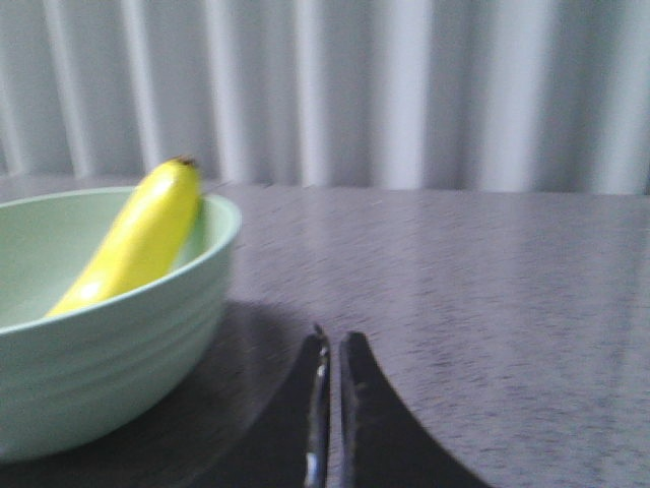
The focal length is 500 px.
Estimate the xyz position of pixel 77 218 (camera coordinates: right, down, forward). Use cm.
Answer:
(-17.4, -1.1, 34.6)

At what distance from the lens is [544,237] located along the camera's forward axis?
483 mm

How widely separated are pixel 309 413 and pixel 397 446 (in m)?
0.016

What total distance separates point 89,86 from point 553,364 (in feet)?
2.548

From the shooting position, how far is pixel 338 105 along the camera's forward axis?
67.8 centimetres

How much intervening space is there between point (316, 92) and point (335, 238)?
25.5cm

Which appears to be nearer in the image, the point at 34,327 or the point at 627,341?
the point at 34,327

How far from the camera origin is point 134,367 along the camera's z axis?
0.214m

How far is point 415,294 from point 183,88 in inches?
20.92

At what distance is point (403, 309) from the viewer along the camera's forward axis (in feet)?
1.195

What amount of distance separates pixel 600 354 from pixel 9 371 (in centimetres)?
30.5

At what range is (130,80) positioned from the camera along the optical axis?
774 millimetres

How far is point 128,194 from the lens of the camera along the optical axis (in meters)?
0.348

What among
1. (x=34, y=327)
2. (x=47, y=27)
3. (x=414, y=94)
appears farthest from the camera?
(x=47, y=27)

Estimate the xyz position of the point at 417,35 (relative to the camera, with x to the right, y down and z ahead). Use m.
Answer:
(0.107, -0.238, 0.601)

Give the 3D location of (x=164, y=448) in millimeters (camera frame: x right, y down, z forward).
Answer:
(-81, 105, 246)

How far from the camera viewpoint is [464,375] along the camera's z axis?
0.288m

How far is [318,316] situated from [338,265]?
92 millimetres

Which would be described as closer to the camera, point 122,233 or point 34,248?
point 122,233

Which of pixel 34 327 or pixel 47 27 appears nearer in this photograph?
pixel 34 327

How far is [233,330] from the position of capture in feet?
1.144

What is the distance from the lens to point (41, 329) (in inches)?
6.98

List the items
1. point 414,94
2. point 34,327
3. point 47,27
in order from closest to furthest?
point 34,327 < point 414,94 < point 47,27
